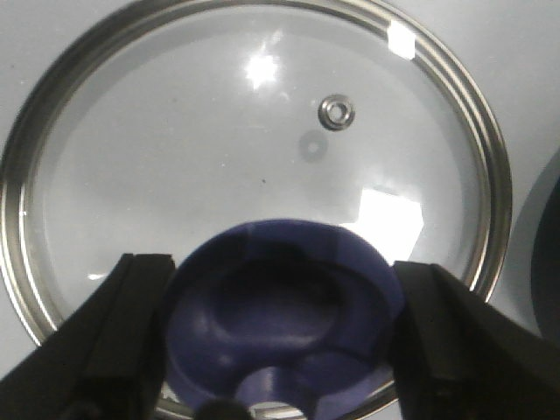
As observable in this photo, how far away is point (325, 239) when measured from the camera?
0.286ft

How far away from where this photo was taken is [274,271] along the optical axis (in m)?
0.091

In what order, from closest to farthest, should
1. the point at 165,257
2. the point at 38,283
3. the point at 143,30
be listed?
the point at 165,257, the point at 143,30, the point at 38,283

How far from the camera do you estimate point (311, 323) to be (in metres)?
0.094

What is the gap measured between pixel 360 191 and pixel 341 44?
5.2 cm

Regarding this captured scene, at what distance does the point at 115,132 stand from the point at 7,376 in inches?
3.60

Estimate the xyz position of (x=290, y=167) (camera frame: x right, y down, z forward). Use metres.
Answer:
(0.003, -0.008, 0.153)

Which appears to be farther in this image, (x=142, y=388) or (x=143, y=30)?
(x=143, y=30)

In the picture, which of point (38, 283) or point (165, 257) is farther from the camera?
point (38, 283)

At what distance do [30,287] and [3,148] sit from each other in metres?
0.049

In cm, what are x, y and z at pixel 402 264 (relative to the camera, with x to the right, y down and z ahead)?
(3.0, 1.8, 10.6)

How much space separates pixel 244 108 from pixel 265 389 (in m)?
0.089

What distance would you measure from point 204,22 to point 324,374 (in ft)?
0.353

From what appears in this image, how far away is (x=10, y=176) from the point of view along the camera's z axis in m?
0.142

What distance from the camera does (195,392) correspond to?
3.64 inches

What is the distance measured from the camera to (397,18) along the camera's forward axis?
13.9 centimetres

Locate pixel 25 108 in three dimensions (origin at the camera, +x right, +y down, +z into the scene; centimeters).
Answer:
(-8.1, -2.6, 13.7)

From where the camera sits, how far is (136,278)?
9.5 centimetres

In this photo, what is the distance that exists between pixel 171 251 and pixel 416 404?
0.341 ft

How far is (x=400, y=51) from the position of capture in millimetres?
143

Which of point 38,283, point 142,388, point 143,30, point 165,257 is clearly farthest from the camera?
point 38,283

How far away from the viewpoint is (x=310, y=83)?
0.474ft

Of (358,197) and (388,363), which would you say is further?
(358,197)
